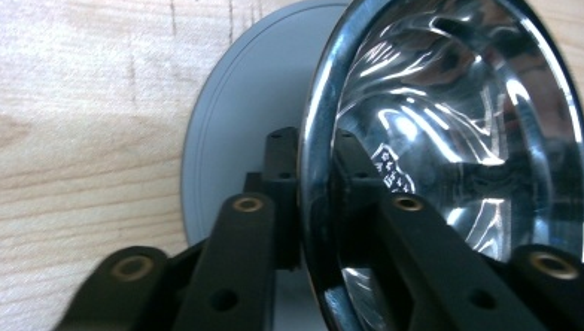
Looking through the camera, point column 483, row 133 is about 15.6 centimeters away.
Comparing point column 492, row 143 and point column 349, row 178, the smaller distance from the camera belongs to point column 349, row 178.
The picture puts point column 422, row 252 at a depth of 6.1 centimeters.
